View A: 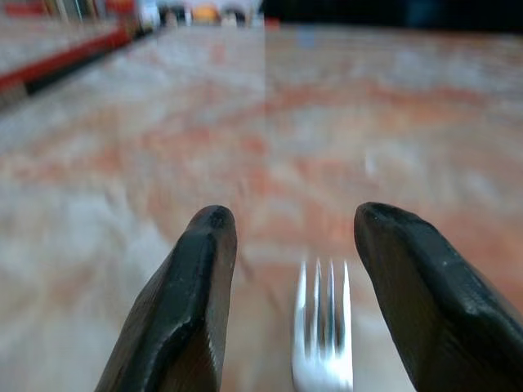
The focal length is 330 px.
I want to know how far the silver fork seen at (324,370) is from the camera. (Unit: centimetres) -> ~12.7 centimeters
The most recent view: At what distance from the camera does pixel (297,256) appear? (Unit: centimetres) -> ~17.7 centimeters
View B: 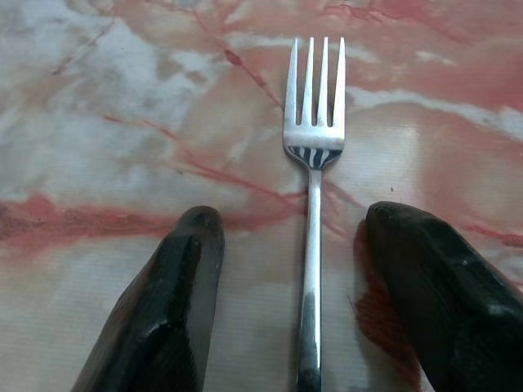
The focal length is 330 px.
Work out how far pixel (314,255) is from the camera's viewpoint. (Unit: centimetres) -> ~10.3 centimeters
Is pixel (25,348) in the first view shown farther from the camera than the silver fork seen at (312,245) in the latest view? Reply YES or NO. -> YES
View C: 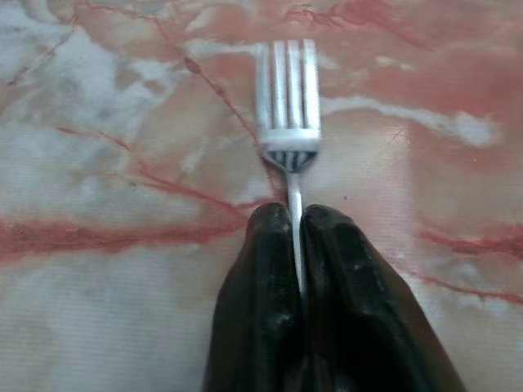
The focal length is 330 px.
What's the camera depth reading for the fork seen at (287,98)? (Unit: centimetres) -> ~13.9 centimeters
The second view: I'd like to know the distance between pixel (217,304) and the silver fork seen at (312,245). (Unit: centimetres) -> ~3.5 centimeters
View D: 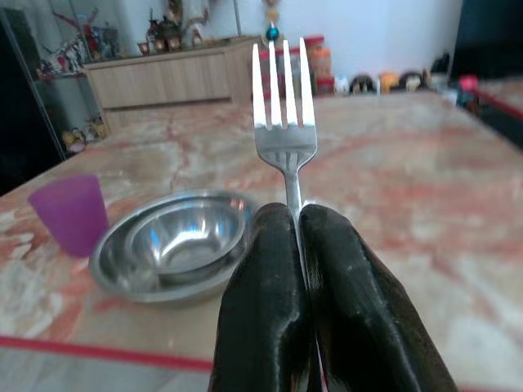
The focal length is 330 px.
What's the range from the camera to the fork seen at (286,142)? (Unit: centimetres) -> ~12.6 centimeters
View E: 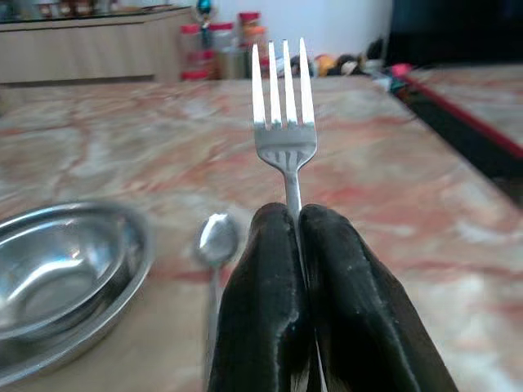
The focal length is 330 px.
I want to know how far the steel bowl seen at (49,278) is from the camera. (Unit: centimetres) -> ~25.9 centimeters
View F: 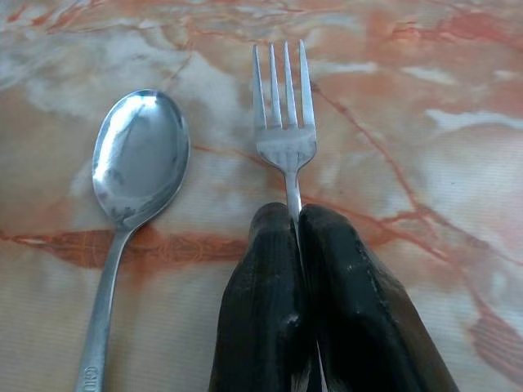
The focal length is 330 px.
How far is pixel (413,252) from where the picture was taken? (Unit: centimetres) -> ~11.2 centimeters
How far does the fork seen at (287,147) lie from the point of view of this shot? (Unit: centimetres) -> ~13.4 centimeters
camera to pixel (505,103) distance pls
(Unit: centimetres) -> ~14.1 centimeters
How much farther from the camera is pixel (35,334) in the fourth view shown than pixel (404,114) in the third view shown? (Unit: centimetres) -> 16.7 centimeters
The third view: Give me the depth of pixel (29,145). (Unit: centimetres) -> ~13.2 centimeters
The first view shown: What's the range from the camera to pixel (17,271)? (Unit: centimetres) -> ~16.7 centimeters
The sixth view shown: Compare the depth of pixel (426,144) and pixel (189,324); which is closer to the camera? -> pixel (189,324)
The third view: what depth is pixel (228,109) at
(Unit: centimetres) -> ~13.7 centimeters
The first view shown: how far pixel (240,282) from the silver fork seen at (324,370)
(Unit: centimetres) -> ~5.6 centimeters
